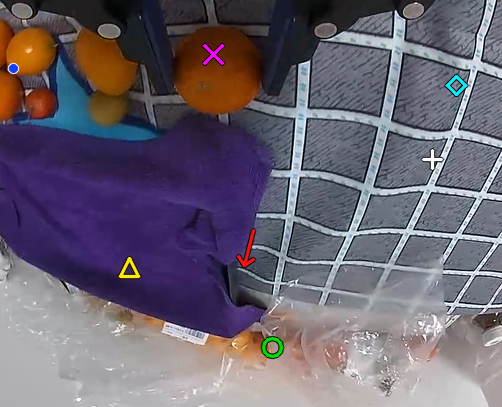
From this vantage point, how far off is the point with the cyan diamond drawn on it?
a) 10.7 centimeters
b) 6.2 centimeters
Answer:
a
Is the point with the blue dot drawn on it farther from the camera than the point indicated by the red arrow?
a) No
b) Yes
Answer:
a
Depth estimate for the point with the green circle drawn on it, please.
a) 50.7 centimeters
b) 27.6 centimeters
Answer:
b
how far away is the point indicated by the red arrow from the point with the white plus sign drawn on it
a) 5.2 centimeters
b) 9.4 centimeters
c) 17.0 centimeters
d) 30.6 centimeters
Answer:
c
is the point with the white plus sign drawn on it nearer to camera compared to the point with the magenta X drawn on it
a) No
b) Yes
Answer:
a
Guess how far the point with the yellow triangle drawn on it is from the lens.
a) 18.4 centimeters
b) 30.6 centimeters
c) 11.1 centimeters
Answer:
b
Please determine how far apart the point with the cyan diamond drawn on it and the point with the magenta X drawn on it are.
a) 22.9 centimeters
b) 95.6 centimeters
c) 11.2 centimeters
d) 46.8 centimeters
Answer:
c
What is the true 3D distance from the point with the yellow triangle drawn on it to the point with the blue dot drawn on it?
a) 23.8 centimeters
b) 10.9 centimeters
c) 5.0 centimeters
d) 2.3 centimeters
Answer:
a
